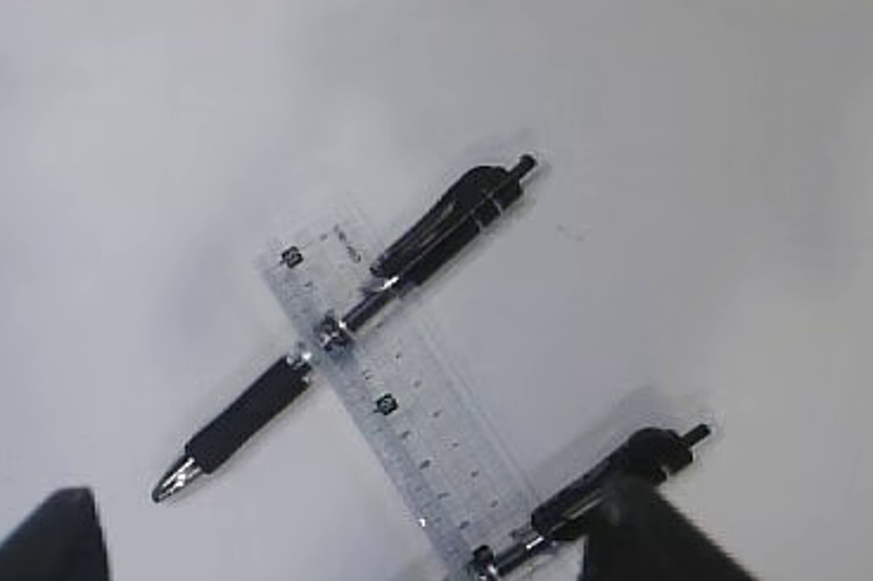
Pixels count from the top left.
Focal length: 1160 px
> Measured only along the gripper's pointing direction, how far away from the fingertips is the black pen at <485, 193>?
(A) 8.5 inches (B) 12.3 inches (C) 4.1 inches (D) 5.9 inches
A
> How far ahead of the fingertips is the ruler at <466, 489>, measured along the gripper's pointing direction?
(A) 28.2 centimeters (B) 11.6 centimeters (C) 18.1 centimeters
C
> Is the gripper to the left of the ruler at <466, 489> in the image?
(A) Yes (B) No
A
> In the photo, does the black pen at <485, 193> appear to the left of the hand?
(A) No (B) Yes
A
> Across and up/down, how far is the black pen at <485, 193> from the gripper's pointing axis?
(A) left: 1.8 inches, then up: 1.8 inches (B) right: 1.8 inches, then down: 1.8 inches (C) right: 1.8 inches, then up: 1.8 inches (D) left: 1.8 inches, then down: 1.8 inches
B
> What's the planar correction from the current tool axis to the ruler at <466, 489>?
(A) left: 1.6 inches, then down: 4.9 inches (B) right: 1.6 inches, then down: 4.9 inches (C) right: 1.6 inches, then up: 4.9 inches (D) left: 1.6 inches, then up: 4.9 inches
B
